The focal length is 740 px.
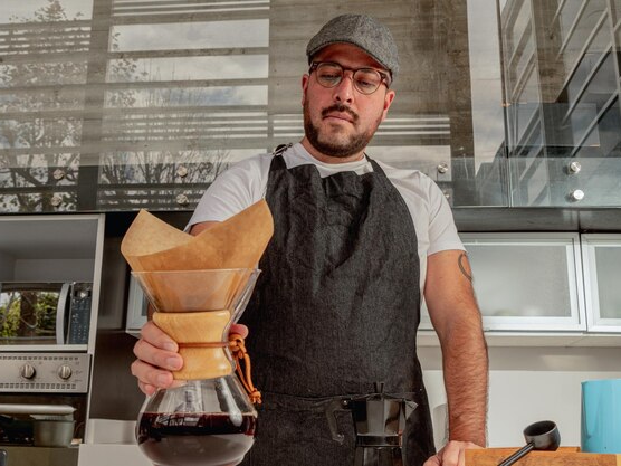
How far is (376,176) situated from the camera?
57.6 inches

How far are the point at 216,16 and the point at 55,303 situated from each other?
1.24 m

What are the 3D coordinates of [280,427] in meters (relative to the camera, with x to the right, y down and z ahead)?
(-0.05, 0.32, 1.21)

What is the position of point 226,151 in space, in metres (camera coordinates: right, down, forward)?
(-0.31, -0.30, 2.71)

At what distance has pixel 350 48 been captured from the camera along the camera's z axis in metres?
1.43

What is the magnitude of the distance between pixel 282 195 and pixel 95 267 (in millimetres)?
1461

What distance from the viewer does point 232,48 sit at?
2818 millimetres

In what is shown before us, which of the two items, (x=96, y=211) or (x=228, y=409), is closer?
(x=228, y=409)

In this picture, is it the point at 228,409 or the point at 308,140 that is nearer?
the point at 228,409

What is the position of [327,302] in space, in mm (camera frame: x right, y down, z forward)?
(30, 119, 1273)

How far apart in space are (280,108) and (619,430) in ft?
6.73

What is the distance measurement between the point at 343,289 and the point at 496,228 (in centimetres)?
162

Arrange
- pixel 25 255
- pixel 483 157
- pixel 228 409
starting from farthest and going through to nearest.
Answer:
pixel 25 255, pixel 483 157, pixel 228 409

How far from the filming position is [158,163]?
8.87 feet

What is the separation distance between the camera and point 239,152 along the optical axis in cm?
272

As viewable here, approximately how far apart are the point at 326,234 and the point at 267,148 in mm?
1423

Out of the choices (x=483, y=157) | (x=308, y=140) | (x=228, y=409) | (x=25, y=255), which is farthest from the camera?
(x=25, y=255)

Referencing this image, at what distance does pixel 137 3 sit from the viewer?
2.86 m

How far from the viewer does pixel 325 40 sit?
1421 mm

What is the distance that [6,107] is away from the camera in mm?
2796

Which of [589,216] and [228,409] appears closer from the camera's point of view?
[228,409]

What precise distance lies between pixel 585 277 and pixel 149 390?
229 centimetres

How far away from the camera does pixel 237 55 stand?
2814 mm
